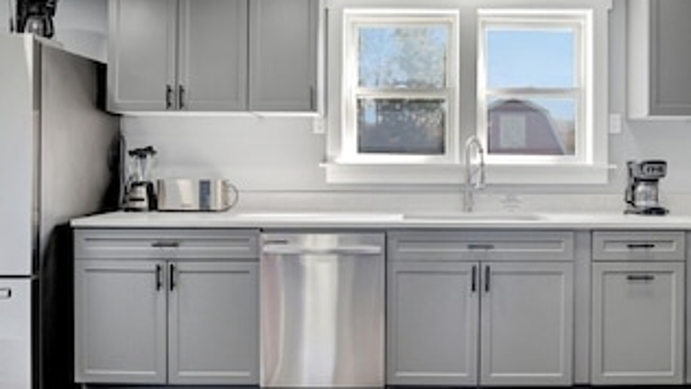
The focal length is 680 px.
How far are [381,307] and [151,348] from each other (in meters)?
1.15

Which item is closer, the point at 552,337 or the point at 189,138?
the point at 552,337

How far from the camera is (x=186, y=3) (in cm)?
371

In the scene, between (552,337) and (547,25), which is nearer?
(552,337)

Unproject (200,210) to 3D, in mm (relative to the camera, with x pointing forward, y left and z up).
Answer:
(3921, 799, -84)

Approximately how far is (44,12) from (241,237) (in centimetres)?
161

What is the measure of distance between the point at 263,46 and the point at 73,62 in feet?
3.12

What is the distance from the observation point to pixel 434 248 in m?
3.39

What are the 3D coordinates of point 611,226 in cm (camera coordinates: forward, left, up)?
(330, -132, -16)

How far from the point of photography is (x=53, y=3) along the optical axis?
12.2ft

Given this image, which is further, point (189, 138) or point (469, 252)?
point (189, 138)

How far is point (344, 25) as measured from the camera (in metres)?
4.01

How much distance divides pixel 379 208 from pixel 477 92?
0.90 m

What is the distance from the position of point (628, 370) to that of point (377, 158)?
70.6 inches

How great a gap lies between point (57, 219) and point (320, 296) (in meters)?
1.33

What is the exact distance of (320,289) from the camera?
134 inches

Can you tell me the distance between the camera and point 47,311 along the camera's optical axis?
3.43m

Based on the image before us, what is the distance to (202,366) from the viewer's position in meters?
3.51

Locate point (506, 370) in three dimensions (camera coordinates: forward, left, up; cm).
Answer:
(338, -80, -87)

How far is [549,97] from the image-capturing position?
13.1ft

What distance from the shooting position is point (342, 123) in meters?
4.08
